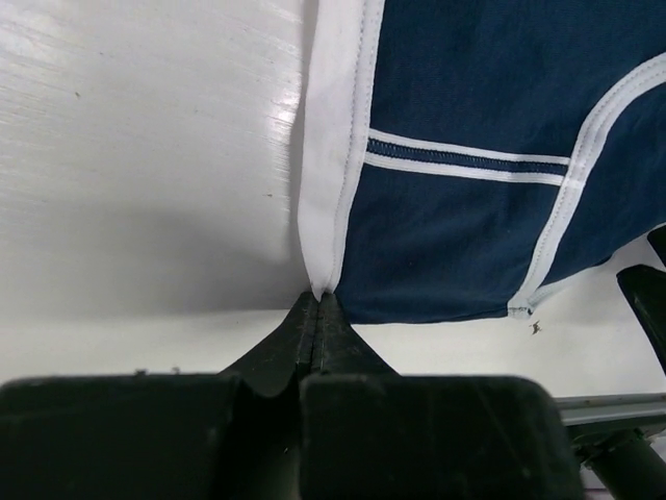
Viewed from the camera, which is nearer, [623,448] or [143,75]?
[143,75]

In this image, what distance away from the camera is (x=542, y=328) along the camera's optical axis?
0.222 m

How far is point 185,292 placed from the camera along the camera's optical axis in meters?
0.128

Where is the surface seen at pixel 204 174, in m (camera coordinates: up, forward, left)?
(0.021, 0.105, 0.034)

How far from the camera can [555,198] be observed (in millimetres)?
149

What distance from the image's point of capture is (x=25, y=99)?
83mm

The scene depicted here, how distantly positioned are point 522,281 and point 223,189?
5.28 inches

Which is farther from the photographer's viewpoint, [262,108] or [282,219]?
[282,219]

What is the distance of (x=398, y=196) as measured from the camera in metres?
0.127

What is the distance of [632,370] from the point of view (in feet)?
1.043

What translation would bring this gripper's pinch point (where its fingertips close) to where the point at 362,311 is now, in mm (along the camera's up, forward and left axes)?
(-6, 10, -16)

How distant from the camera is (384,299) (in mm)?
157

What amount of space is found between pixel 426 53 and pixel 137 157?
0.075 m

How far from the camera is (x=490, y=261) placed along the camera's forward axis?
16.0cm

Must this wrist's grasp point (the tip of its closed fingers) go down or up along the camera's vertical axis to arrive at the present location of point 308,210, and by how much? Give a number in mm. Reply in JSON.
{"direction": "up", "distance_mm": 29}

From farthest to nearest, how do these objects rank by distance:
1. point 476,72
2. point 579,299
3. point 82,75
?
1. point 579,299
2. point 476,72
3. point 82,75

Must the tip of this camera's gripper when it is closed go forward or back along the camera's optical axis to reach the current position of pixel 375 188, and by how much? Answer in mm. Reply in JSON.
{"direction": "back", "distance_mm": 27}

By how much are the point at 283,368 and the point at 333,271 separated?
2.39 inches

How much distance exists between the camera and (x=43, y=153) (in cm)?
9.0

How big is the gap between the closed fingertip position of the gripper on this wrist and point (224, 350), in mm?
40

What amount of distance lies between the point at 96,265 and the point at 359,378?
0.104 meters

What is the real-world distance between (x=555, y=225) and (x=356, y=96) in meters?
0.102

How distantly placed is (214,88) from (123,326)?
81 millimetres

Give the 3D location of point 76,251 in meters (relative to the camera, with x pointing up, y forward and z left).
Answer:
(0.001, 0.108, 0.069)

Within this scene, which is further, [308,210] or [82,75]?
[308,210]

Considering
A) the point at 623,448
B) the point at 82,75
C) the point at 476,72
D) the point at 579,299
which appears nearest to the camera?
the point at 82,75

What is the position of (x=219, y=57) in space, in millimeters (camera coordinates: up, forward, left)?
(43, 89, 26)
